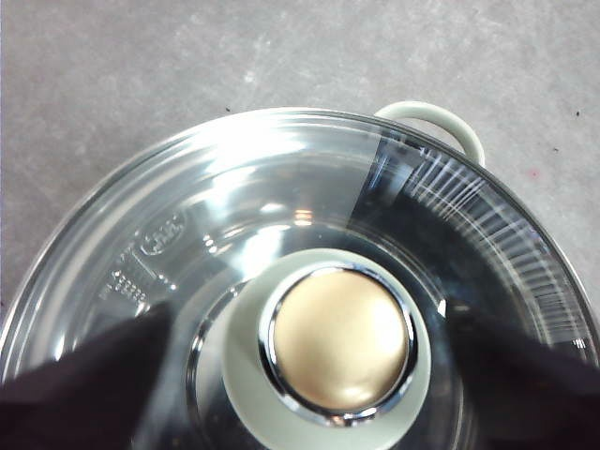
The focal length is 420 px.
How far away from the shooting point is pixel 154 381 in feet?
0.33

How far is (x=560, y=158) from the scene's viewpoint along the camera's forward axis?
0.39 metres

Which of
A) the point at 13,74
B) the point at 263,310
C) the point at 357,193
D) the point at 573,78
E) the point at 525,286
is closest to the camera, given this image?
the point at 263,310

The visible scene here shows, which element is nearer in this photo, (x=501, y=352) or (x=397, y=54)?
(x=501, y=352)

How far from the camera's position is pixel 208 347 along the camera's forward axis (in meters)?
0.21

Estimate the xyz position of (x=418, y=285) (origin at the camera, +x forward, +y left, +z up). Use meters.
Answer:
(0.257, -0.067, -0.036)

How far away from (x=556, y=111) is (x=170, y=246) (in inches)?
14.97

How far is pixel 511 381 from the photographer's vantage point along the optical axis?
8.4cm

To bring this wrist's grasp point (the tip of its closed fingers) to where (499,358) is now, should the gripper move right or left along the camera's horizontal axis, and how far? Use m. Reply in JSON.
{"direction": "right", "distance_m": 0.040}

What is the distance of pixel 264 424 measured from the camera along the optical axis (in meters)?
0.13

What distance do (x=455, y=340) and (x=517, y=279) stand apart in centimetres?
12.7

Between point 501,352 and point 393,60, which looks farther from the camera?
point 393,60

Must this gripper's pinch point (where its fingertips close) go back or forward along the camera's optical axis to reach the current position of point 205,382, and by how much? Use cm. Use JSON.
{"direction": "forward", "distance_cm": 6.4}

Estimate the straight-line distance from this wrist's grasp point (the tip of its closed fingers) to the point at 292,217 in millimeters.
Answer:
117

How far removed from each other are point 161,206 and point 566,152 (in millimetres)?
363

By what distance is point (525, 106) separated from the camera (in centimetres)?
40.5

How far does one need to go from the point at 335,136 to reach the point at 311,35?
0.793ft

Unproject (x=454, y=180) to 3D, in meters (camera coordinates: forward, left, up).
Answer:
(0.219, -0.076, 0.023)

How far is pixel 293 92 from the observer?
1.279 ft

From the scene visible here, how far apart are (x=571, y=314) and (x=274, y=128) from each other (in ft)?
0.53

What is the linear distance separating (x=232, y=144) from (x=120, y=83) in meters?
0.23

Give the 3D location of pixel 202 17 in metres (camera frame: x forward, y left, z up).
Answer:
(0.415, 0.101, 0.202)

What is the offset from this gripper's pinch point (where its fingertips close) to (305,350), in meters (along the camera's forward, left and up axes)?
(-0.012, 0.000, -0.008)

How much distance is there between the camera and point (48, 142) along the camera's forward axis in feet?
1.15

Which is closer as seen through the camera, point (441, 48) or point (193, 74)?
point (193, 74)

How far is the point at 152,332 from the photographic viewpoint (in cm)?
10.6

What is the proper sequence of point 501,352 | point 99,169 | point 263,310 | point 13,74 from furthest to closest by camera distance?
point 13,74
point 99,169
point 263,310
point 501,352
